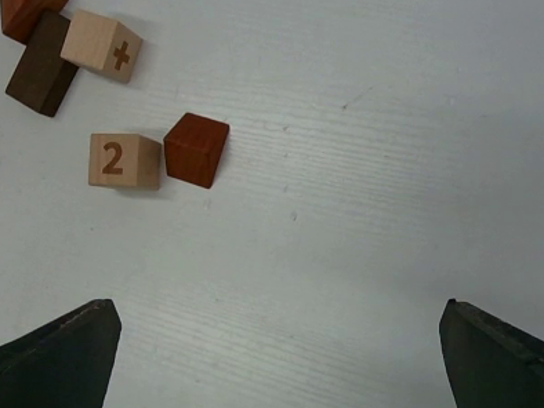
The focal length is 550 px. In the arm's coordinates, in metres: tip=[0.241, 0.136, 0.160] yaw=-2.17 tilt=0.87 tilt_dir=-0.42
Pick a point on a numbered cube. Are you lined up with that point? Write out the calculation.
Numbered cube: at (124, 159)
Going straight down, the gripper lands at: (339, 273)
Offset right in the image ≈ -0.115 m
Offset up in the image ≈ 0.064 m
Image right, in the arm's axes = (cos(yaw), sin(yaw)) = (cos(-2.17), sin(-2.17)) = (-0.564, -0.826)
Image up, in the arm's axes = (-sin(yaw), cos(yaw)) = (0.826, -0.564)
Move = offset right × image right + offset up × image up = -0.115 × (-0.564, -0.826) + 0.064 × (0.826, -0.564) = (0.118, 0.059) m
Target = tip + move = (0.241, 0.136) + (0.118, 0.059) = (0.359, 0.195) m
Distance to move = √(0.118² + 0.059²) = 0.132 m
Lined up (within 0.02 m)? 0.132 ≥ 0.02, so no
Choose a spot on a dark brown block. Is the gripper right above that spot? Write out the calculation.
Dark brown block: at (42, 79)
Going straight down, the gripper lands at: (339, 273)
Offset right in the image ≈ -0.177 m
Offset up in the image ≈ 0.118 m
Image right, in the arm's axes = (cos(yaw), sin(yaw)) = (cos(-2.17), sin(-2.17)) = (-0.564, -0.826)
Image up, in the arm's axes = (-sin(yaw), cos(yaw)) = (0.826, -0.564)
Move = offset right × image right + offset up × image up = -0.177 × (-0.564, -0.826) + 0.118 × (0.826, -0.564) = (0.197, 0.080) m
Target = tip + move = (0.241, 0.136) + (0.197, 0.080) = (0.438, 0.216) m
Distance to move = √(0.197² + 0.080²) = 0.213 m
Lined up (within 0.02 m)? 0.213 ≥ 0.02, so no
